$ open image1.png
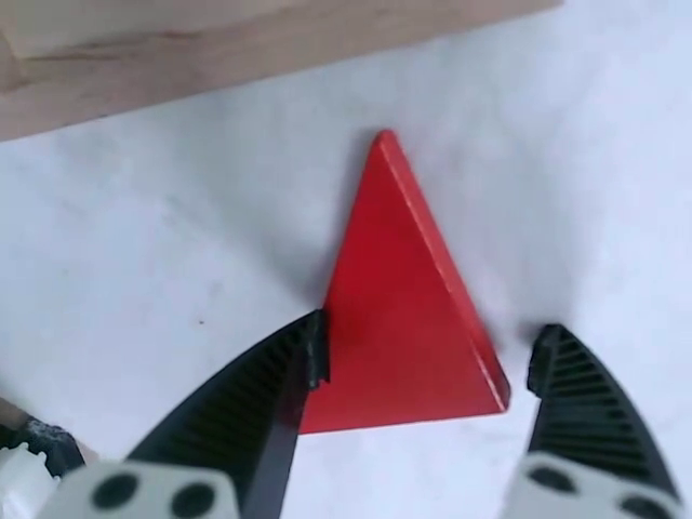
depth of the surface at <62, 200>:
12.9 centimeters
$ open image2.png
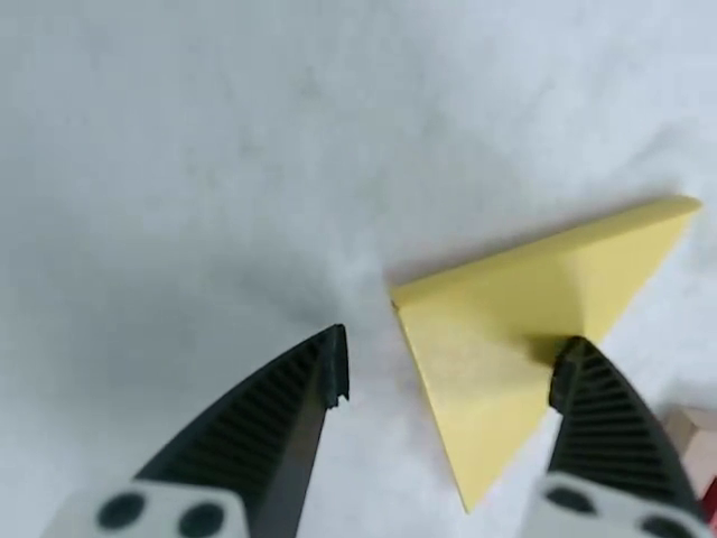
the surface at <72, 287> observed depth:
13.1 centimeters
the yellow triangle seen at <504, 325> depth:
12.9 centimeters
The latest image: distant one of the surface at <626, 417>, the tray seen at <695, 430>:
the tray seen at <695, 430>
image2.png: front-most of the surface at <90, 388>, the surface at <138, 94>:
the surface at <138, 94>
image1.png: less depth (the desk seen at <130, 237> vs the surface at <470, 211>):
the surface at <470, 211>
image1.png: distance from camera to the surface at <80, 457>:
18.5 centimeters
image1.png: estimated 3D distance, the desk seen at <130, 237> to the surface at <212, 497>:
8.1 centimeters
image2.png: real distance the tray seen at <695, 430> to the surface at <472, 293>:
7.0 centimeters
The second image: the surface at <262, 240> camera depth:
12.4 centimeters
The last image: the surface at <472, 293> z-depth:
12.4 centimeters
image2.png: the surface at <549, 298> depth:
12.5 centimeters
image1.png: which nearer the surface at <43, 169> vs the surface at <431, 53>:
the surface at <431, 53>
